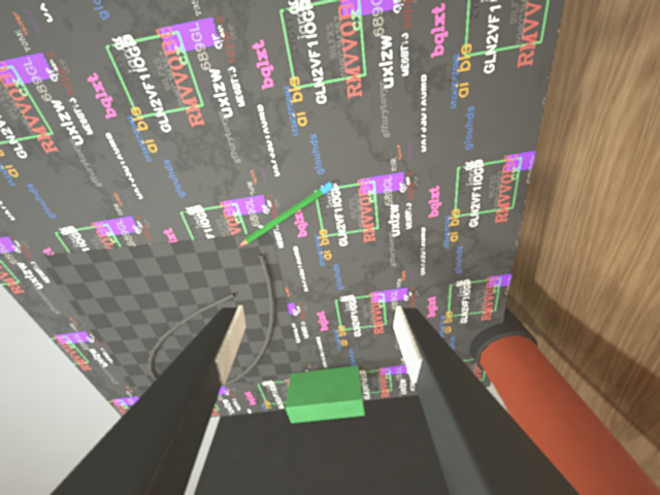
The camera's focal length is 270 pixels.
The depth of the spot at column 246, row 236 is 32 centimeters.
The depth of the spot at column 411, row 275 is 35 centimeters.
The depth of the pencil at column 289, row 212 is 30 centimeters.
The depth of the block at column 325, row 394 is 40 centimeters.
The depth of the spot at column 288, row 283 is 36 centimeters.
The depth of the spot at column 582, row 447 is 25 centimeters.
